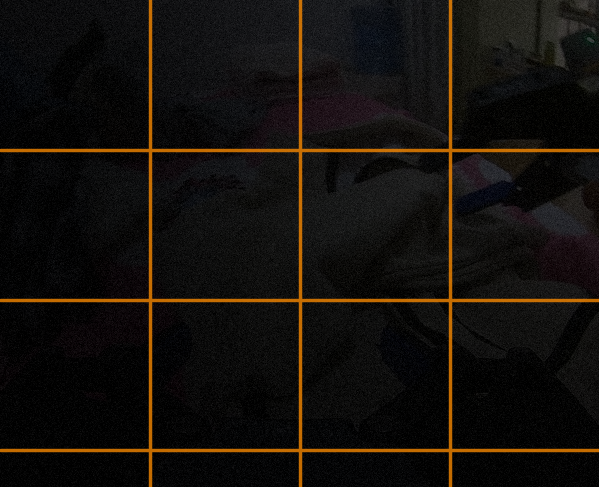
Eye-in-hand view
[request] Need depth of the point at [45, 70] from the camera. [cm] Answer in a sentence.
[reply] Its depth is about 46.6 centimetres.
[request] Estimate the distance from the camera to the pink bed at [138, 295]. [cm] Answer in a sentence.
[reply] I'd say 28.7 centimetres.
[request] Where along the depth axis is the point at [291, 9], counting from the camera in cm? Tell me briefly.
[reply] 138.6 centimetres or so.
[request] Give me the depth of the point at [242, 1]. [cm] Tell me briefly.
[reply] Roughly 128.9 centimetres from the viewpoint.
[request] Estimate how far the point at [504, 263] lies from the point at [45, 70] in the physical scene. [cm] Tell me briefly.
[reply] ~82.1 centimetres
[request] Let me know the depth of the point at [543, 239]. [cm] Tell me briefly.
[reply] About 26.1 centimetres.
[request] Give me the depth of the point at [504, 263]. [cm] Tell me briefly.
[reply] 23.6 centimetres or so.
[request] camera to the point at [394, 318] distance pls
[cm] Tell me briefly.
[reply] Close to 24.2 centimetres.
